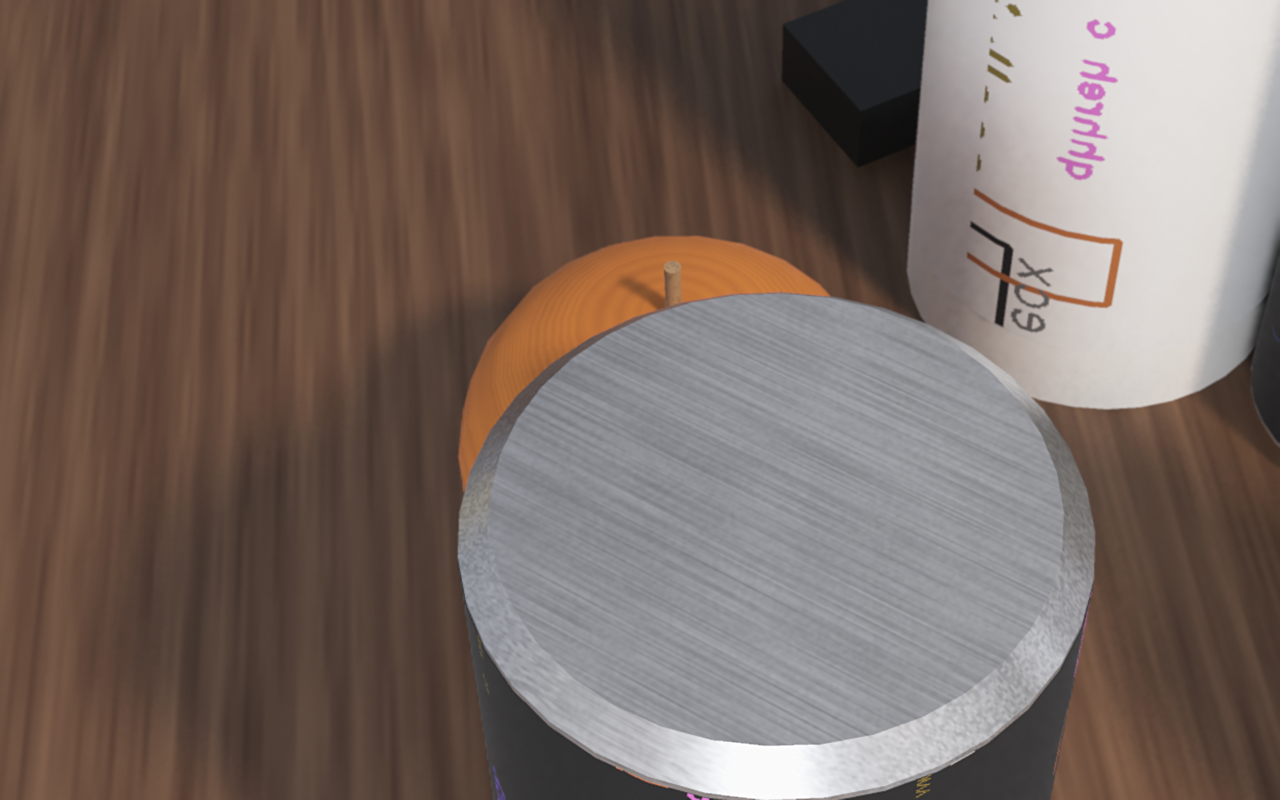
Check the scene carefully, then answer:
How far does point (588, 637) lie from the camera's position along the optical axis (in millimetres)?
254

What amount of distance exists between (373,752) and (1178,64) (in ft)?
0.55

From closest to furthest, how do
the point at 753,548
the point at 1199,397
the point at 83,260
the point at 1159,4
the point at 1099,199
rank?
1. the point at 753,548
2. the point at 1159,4
3. the point at 1099,199
4. the point at 1199,397
5. the point at 83,260

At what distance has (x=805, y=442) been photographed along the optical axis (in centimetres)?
27.1

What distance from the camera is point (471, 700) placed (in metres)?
0.38

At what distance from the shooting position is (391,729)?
1.237ft

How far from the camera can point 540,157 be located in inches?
18.29

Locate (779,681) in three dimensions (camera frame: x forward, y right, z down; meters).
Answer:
(0.250, 0.015, 0.030)

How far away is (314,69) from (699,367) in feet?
0.75

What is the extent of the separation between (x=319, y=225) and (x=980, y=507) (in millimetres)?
220

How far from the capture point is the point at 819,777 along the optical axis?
245mm

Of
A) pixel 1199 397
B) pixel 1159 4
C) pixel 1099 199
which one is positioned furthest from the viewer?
pixel 1199 397

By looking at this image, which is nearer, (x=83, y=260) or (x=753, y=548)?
(x=753, y=548)

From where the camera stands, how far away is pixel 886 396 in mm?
276

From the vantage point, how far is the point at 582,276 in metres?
0.36

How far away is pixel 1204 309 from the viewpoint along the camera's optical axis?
40.1 cm

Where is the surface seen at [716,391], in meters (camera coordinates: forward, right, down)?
(0.277, 0.009, -0.001)

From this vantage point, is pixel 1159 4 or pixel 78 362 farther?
pixel 78 362

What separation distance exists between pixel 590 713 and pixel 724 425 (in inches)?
1.65

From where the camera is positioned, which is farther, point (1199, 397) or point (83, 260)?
point (83, 260)

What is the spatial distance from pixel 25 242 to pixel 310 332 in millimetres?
64

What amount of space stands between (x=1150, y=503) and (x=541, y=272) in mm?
123

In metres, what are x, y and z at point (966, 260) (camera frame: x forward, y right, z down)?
(0.406, 0.058, -0.025)
